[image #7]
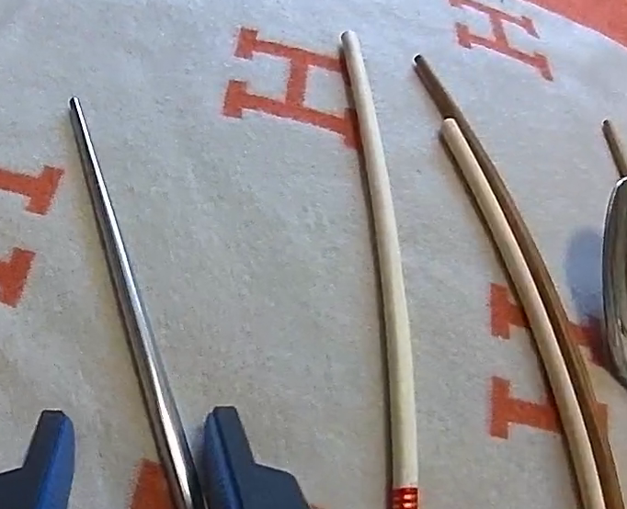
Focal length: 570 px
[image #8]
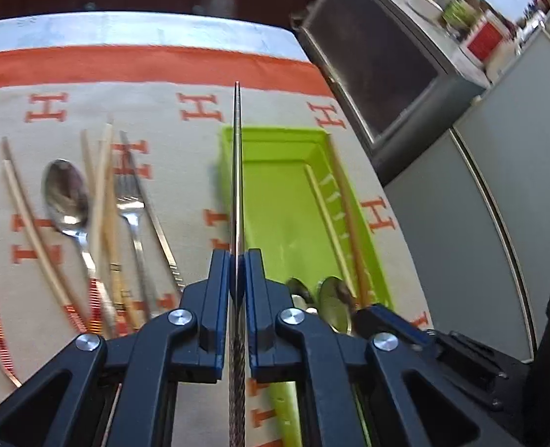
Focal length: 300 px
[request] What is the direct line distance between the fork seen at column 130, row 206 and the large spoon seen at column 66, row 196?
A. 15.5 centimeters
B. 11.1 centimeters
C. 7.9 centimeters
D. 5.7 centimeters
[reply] D
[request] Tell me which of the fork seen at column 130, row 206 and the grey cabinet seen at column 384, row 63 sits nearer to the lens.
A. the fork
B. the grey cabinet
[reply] A
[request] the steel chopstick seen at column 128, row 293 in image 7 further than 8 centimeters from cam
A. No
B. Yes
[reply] B
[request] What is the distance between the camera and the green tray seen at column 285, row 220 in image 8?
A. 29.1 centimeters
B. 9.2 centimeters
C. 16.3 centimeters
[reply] A
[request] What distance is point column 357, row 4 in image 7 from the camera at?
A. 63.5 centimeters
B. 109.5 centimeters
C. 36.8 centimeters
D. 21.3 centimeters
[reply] D
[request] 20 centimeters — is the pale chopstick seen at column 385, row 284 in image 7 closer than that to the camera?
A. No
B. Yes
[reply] B
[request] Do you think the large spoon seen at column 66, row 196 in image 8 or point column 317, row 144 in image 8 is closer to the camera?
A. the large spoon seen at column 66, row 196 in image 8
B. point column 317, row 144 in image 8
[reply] A
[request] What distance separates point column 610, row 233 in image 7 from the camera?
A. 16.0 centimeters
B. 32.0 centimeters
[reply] A
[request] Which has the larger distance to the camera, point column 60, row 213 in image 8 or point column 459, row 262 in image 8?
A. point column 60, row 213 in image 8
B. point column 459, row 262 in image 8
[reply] B
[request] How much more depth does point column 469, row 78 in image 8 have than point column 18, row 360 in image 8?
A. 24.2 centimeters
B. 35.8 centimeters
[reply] B
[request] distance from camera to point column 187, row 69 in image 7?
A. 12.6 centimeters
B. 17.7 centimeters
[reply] B
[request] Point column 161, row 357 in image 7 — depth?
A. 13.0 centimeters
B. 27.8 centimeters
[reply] A
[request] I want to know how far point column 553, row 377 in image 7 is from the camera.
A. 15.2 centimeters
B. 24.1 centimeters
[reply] A
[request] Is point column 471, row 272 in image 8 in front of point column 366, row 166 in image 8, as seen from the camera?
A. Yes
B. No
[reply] B
